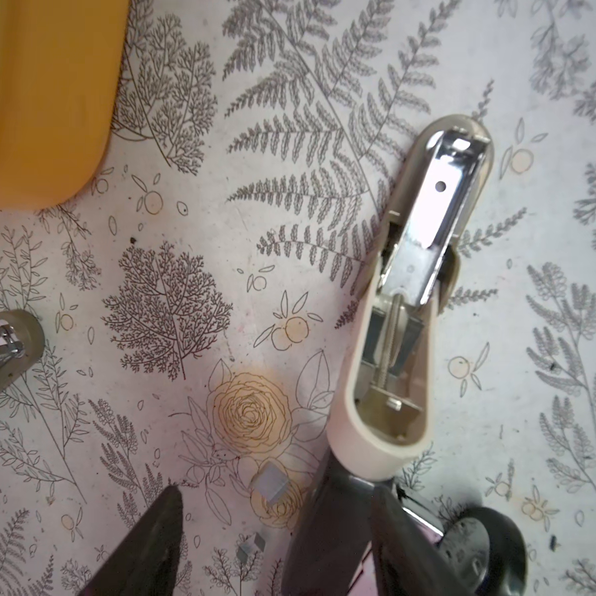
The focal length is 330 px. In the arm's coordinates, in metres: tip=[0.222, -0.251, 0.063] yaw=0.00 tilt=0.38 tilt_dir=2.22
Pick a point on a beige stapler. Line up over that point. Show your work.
Beige stapler: at (409, 309)
Going straight down, the gripper lands at: (304, 412)
Gap right in the picture ≈ 0.037 m
Gap up in the picture ≈ 0.048 m
Picture right, in the arm's axes = (cos(yaw), sin(yaw)) = (cos(0.00), sin(0.00)) = (1.000, 0.000)
Picture up, in the arm's axes = (-sin(yaw), cos(yaw)) = (0.000, 1.000)
Move = gap right × picture right + gap up × picture up = 0.037 × (1.000, 0.000) + 0.048 × (0.000, 1.000) = (0.037, 0.048) m
New position = tip + move = (0.222, -0.251) + (0.037, 0.048) = (0.259, -0.203) m
Length of the move = √(0.037² + 0.048²) = 0.061 m
Lined up already (within 0.02 m)? 0.061 ≥ 0.02, so no
